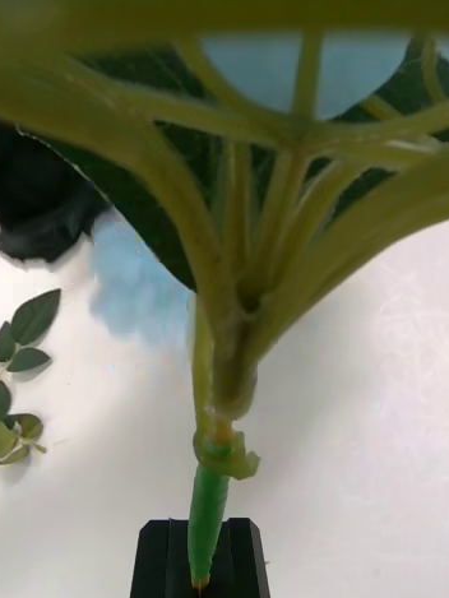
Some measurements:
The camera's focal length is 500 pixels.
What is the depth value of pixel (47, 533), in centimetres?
43.0
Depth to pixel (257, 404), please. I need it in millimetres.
392
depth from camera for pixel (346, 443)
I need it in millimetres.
349
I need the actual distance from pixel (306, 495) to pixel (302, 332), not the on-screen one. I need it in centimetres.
12.1
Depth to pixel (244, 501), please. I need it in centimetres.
36.4
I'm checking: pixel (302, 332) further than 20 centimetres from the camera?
Yes
